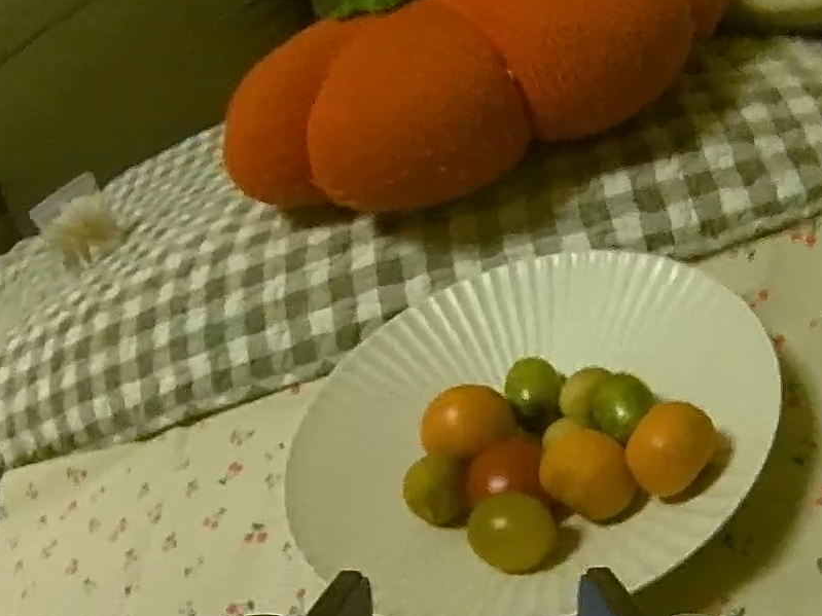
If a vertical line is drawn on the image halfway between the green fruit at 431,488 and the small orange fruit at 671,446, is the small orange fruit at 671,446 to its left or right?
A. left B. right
B
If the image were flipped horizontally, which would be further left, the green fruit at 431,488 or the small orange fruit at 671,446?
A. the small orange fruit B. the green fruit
A
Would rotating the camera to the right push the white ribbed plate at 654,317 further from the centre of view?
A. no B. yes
A
